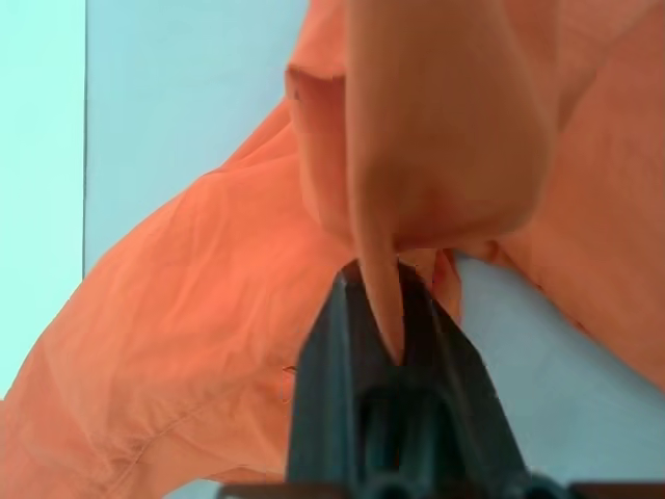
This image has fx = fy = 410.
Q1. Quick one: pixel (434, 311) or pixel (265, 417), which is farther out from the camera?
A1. Pixel (265, 417) is further away.

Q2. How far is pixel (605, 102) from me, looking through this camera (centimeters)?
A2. Approximately 13.7 centimeters.

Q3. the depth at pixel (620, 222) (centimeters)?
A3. Maybe 14.0 centimeters.

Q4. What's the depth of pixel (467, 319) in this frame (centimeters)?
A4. It's 14.3 centimeters away.

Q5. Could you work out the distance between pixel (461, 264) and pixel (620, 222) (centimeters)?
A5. roughly 5.6 centimeters

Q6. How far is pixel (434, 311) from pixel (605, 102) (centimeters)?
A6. Around 11.6 centimeters, point to point.

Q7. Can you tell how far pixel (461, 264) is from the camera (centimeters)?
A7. I'd say 14.2 centimeters.

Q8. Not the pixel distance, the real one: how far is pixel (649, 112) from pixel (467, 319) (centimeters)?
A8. My estimate is 9.4 centimeters.

